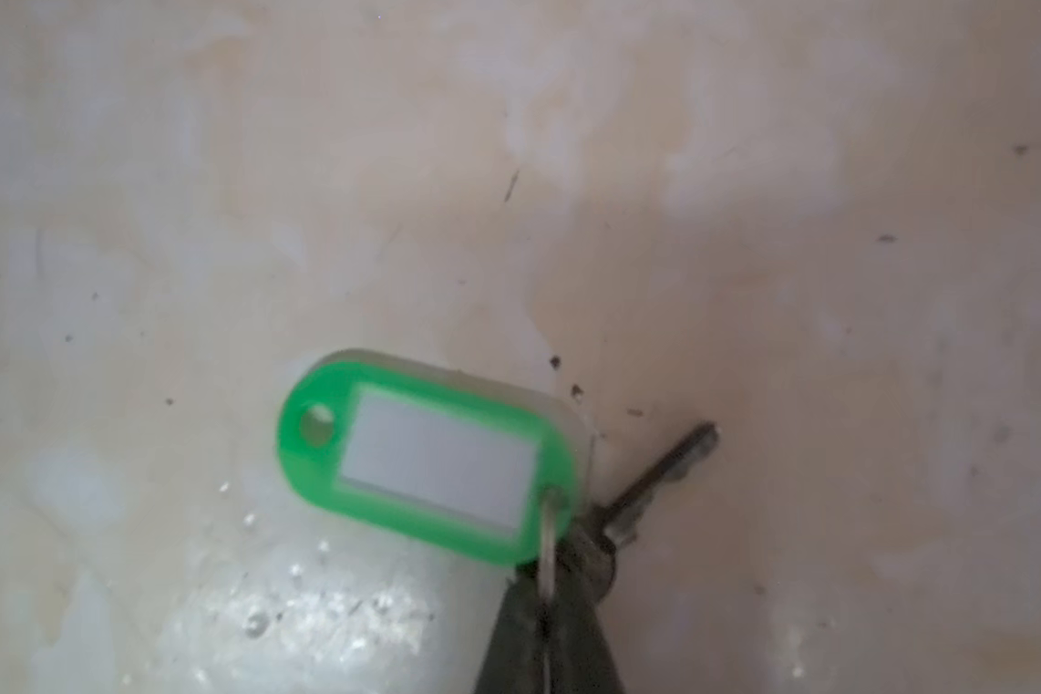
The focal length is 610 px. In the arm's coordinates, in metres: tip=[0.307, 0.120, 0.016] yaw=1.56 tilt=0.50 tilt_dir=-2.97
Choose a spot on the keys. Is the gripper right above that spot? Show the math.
Keys: pixel (437, 473)
Where the gripper would land: (541, 615)
Error right in the picture ≈ -0.016 m
Error up in the picture ≈ 0.022 m
Picture right, in the arm's axes = (cos(yaw), sin(yaw)) = (cos(1.56), sin(1.56)) = (0.011, 1.000)
Picture up, in the arm's axes = (-sin(yaw), cos(yaw)) = (-1.000, 0.011)
Move = error right × picture right + error up × picture up = -0.016 × (0.011, 1.000) + 0.022 × (-1.000, 0.011) = (-0.022, -0.016) m
Target = tip + move = (0.307, 0.120) + (-0.022, -0.016) = (0.285, 0.104) m
Distance to move = √((-0.022)² + (-0.016)²) = 0.027 m
Lined up (within 0.02 m)? 0.027 ≥ 0.02, so no
